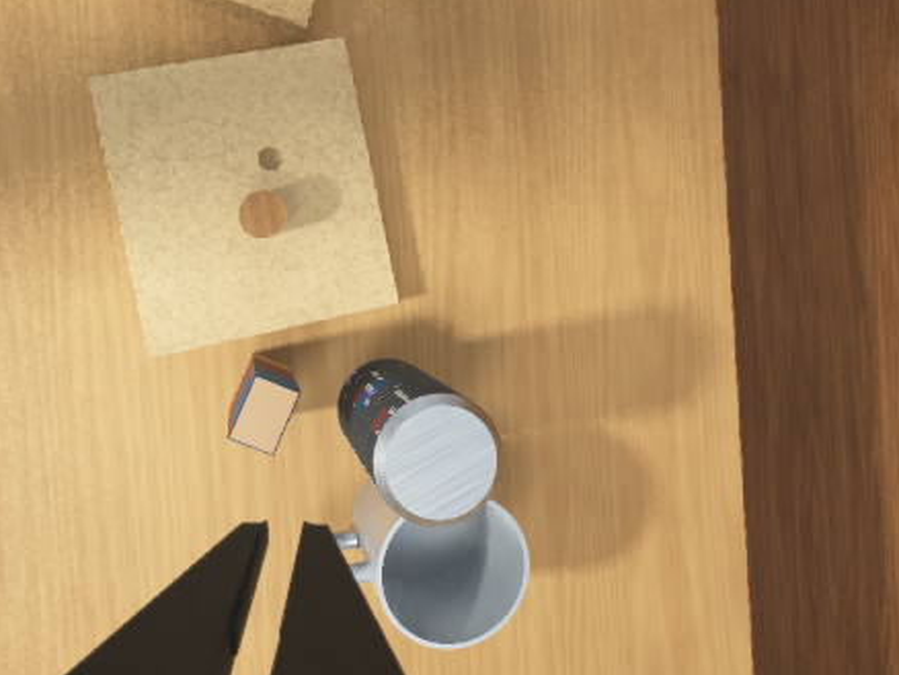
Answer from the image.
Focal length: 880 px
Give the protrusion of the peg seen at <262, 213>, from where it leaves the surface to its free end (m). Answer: 0.030 m.
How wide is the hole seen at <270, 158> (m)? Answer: 0.012 m.
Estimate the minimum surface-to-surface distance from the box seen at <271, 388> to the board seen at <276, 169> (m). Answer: 0.010 m.
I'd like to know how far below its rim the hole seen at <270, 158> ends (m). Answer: 0.009 m.
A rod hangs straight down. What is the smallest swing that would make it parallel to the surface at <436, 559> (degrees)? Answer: 90 degrees.
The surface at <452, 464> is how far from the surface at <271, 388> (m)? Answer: 0.085 m.
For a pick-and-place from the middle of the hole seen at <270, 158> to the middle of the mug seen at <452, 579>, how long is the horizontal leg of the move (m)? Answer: 0.207 m.
